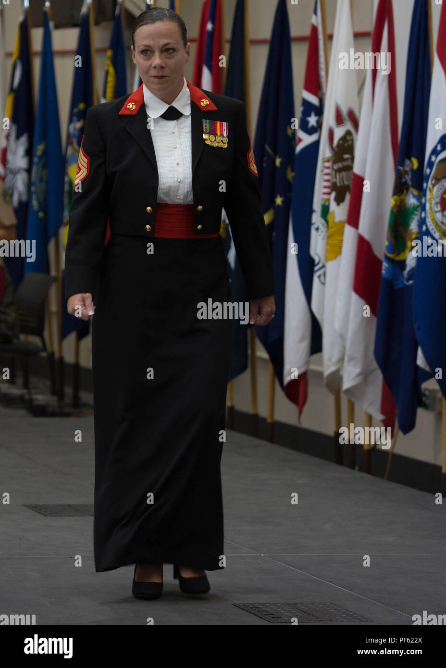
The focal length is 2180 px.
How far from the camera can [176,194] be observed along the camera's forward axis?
5998 mm

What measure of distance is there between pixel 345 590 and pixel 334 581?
0.23 m

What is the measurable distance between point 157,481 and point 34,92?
32.1ft

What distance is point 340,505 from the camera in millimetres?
9048

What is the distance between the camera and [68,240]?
19.7 feet

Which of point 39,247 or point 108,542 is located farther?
point 39,247

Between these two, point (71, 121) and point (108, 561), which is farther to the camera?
point (71, 121)

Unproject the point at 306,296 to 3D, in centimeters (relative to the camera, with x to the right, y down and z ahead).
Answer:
(42, -19, 1086)

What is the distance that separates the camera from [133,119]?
19.8ft

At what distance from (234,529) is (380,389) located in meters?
2.08

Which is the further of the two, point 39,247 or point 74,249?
point 39,247

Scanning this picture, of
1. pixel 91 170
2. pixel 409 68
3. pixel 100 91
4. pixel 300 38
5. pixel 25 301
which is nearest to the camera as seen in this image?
pixel 91 170

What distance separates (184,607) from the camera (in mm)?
5956

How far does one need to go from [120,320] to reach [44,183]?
9.02 metres

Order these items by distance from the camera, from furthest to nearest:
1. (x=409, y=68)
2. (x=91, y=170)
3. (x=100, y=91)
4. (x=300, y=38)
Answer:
(x=100, y=91) → (x=300, y=38) → (x=409, y=68) → (x=91, y=170)

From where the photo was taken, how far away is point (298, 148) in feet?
35.7

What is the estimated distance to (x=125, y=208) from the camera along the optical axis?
600 centimetres

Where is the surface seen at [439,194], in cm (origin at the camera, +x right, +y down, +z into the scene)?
(88, -57, 888)

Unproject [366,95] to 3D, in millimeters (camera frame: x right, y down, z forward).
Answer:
(657, -1092, 9967)

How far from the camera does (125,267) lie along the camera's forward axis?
6.07 metres

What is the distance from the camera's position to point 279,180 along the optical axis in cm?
1133

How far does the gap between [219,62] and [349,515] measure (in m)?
4.08

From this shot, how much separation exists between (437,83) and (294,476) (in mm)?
2191
